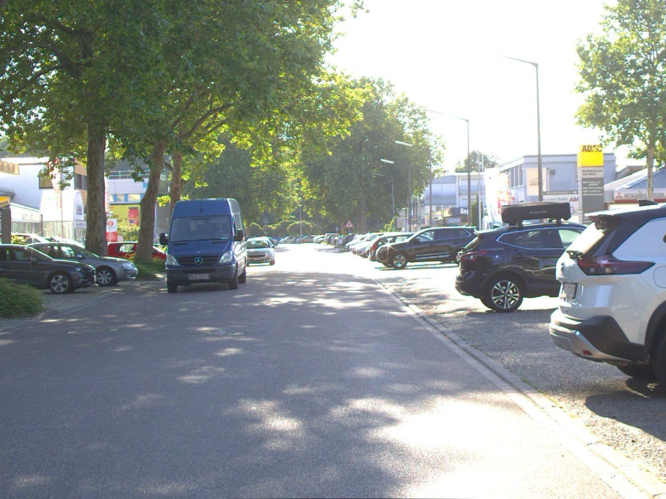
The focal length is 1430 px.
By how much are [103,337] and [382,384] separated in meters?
8.43

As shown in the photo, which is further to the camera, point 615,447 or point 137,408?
point 137,408

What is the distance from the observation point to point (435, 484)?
26.3 feet

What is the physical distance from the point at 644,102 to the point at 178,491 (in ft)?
215

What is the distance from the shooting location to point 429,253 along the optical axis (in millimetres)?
60832

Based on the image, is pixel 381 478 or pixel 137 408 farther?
pixel 137 408

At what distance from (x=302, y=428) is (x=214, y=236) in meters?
30.3

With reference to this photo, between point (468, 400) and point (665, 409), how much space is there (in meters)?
1.68

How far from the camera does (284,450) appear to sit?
9.23 m

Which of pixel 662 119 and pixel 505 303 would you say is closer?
pixel 505 303

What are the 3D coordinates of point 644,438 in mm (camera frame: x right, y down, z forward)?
(2165, 1305, 9913)

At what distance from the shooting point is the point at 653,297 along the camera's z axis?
12046 mm

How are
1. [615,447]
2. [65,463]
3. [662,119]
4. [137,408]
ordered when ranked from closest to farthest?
[65,463] → [615,447] → [137,408] → [662,119]

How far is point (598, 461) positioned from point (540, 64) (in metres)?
51.1

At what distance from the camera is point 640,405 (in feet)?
38.3

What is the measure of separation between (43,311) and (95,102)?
3044 cm

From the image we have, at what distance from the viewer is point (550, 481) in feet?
26.9

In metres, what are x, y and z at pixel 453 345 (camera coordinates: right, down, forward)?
(1.60, 1.27, 18.94)

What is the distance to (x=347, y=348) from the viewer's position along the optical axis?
1838 centimetres

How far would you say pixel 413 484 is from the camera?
26.4 ft

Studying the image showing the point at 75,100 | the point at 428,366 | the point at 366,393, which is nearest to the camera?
the point at 366,393

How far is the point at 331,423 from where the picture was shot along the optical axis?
10703 millimetres

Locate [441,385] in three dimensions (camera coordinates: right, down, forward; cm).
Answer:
(102, 127, 1340)
